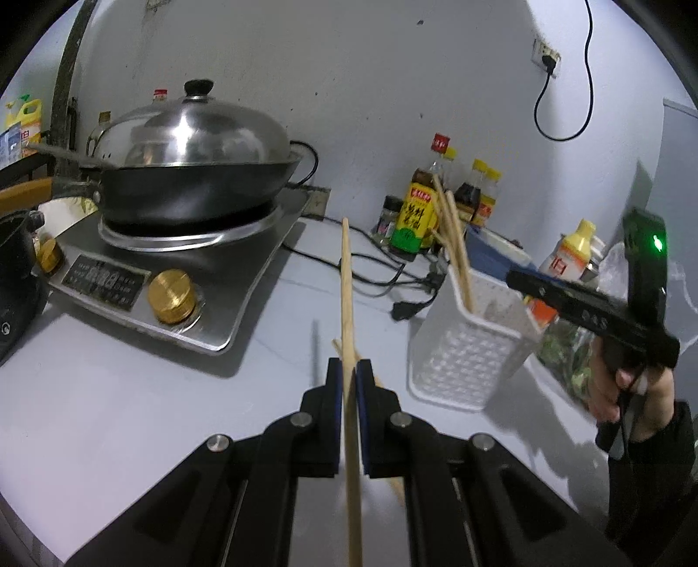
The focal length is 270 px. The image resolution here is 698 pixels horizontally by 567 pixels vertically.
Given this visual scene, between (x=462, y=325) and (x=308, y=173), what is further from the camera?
(x=308, y=173)

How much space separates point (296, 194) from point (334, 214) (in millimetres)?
148

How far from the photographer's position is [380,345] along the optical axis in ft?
1.04

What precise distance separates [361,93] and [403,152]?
0.535ft

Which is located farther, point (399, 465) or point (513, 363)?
point (513, 363)

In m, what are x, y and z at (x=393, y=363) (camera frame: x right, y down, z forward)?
(0.055, 0.076, 0.299)

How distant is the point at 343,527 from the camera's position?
14.4cm

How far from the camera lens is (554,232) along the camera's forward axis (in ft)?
1.94

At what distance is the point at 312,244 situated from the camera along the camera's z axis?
48.8cm

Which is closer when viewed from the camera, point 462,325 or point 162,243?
point 462,325

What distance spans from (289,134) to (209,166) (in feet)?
1.26

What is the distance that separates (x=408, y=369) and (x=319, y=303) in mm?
145

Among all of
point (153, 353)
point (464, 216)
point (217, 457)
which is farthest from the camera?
point (464, 216)

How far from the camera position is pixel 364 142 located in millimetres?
507

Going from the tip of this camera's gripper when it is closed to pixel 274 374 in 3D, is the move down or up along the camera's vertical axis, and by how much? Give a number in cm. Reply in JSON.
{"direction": "down", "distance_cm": 4.0}

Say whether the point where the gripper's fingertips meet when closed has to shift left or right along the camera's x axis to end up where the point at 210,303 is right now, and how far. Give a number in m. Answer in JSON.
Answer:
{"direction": "left", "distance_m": 0.110}

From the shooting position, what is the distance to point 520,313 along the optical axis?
24.7cm

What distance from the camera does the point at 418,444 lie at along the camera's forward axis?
6.8 centimetres

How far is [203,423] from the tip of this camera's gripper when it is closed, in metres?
0.15

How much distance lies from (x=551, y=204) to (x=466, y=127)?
0.33 meters

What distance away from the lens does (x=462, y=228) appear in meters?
0.52

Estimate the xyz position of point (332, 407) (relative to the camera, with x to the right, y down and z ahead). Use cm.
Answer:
(-0.5, 3.8, 8.8)

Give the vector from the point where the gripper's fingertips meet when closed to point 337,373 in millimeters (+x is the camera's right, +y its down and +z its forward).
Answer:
(-3, -2, -19)

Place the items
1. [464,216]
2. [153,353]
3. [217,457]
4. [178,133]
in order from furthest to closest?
[464,216], [153,353], [178,133], [217,457]

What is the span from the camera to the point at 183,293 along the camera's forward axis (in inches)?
6.82

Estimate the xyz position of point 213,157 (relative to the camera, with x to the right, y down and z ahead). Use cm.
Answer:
(-13.1, -13.9, 21.5)

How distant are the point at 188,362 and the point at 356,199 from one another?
0.49m
